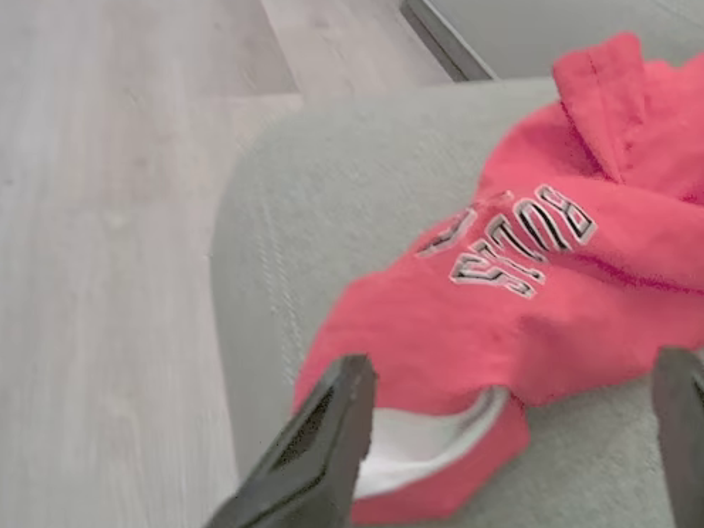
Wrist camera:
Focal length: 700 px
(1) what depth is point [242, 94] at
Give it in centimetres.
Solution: Estimated at 131.3cm.
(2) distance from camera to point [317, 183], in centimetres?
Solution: 38.7cm from the camera.
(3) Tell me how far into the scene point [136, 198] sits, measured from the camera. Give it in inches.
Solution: 41.7in or so.
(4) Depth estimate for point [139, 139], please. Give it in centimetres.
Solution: Maybe 118.8cm.
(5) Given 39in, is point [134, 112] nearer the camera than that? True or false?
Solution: False.
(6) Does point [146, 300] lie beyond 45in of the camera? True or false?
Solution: False.
